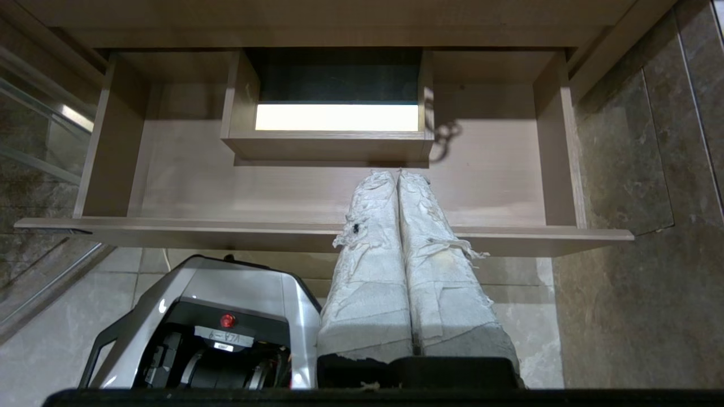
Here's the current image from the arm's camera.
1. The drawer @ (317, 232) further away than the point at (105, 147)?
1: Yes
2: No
2
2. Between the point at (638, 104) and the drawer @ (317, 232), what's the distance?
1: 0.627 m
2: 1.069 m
1
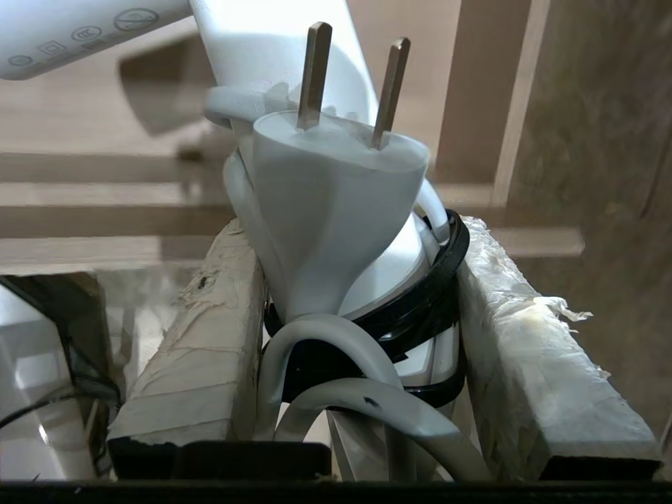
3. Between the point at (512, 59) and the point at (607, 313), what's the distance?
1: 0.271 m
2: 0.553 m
1
